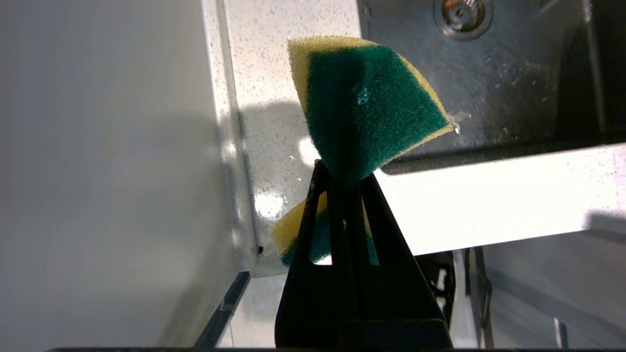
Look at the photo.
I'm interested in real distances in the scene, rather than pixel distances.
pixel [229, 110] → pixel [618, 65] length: 708 millimetres.
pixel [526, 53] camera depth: 616 millimetres.
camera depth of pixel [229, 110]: 340 millimetres.
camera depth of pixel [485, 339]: 1097 millimetres.
